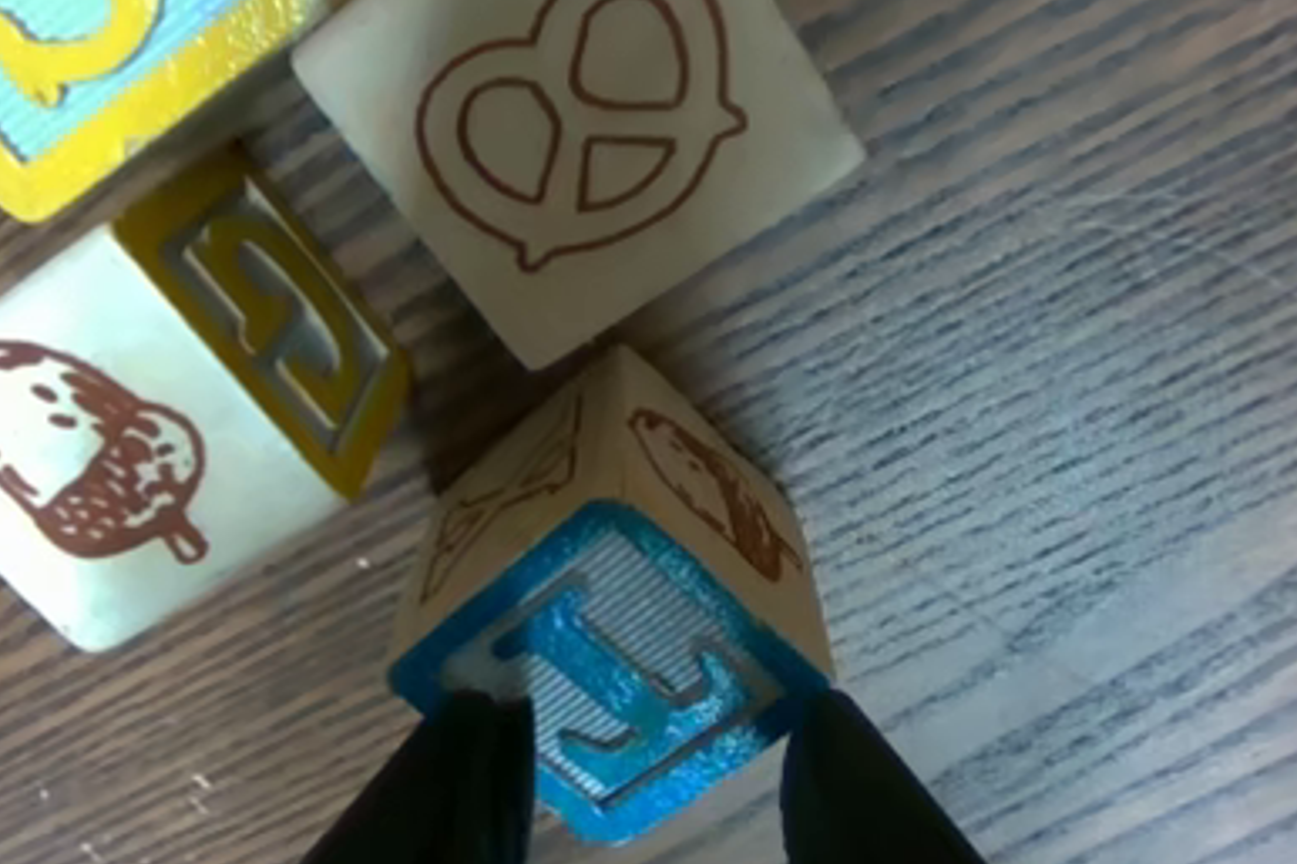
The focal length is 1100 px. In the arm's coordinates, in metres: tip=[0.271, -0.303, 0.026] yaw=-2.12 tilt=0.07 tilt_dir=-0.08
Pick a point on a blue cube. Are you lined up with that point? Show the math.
Blue cube: pixel (616, 650)
Where the gripper would land: (608, 740)
Gap right in the image ≈ 0.000 m
Gap up in the image ≈ 0.009 m
Image right, in the arm's axes = (cos(yaw), sin(yaw)) = (cos(-2.12), sin(-2.12)) = (-0.522, -0.853)
Image up, in the arm's axes = (-sin(yaw), cos(yaw)) = (0.853, -0.522)
Move = gap right × image right + gap up × image up = 0.000 × (-0.522, -0.853) + 0.009 × (0.853, -0.522) = (0.008, -0.005) m
Goal = tip + move = (0.271, -0.303) + (0.008, -0.005) = (0.279, -0.308) m
Length of the move = √(0.008² + (-0.005)²) = 0.009 m
Lined up (within 0.02 m)? 0.009 < 0.02, so yes
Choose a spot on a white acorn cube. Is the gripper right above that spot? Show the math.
White acorn cube: pixel (75, 445)
Where the gripper would land: (608, 740)
Gap right in the image ≈ -0.044 m
Gap up in the image ≈ 0.027 m
Image right, in the arm's axes = (cos(yaw), sin(yaw)) = (cos(-2.12), sin(-2.12)) = (-0.522, -0.853)
Image up, in the arm's axes = (-sin(yaw), cos(yaw)) = (0.853, -0.522)
Move = gap right × image right + gap up × image up = -0.044 × (-0.522, -0.853) + 0.027 × (0.853, -0.522) = (0.046, 0.023) m
Goal = tip + move = (0.271, -0.303) + (0.046, 0.023) = (0.317, -0.280) m
Length of the move = √(0.046² + 0.023²) = 0.051 m
Lined up (within 0.02 m)? 0.051 ≥ 0.02, so no
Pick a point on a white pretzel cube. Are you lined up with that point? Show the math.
White pretzel cube: pixel (586, 129)
Where the gripper would land: (608, 740)
Gap right in the image ≈ -0.002 m
Gap up in the image ≈ 0.054 m
Image right, in the arm's axes = (cos(yaw), sin(yaw)) = (cos(-2.12), sin(-2.12)) = (-0.522, -0.853)
Image up, in the arm's axes = (-sin(yaw), cos(yaw)) = (0.853, -0.522)
Move = gap right × image right + gap up × image up = -0.002 × (-0.522, -0.853) + 0.054 × (0.853, -0.522) = (0.047, -0.026) m
Goal = tip + move = (0.271, -0.303) + (0.047, -0.026) = (0.318, -0.329) m
Length of the move = √(0.047² + (-0.026)²) = 0.054 m
Lined up (within 0.02 m)? 0.054 ≥ 0.02, so no
